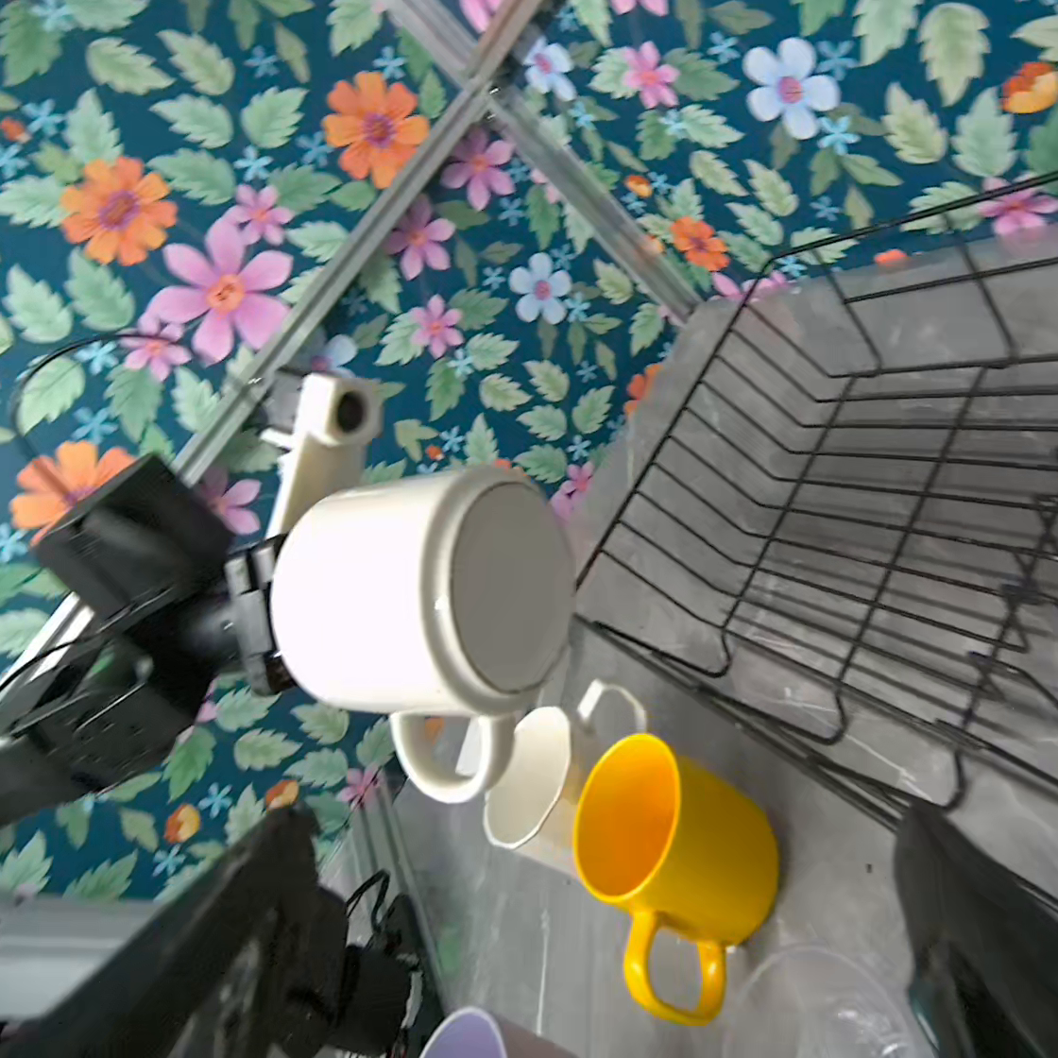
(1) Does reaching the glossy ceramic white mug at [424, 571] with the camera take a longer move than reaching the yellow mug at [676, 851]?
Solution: no
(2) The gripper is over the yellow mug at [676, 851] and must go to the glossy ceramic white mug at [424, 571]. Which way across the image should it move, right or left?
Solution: left
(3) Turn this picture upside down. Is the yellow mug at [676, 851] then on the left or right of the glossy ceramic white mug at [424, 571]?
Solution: left
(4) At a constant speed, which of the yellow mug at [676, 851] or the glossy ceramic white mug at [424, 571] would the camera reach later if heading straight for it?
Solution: the yellow mug
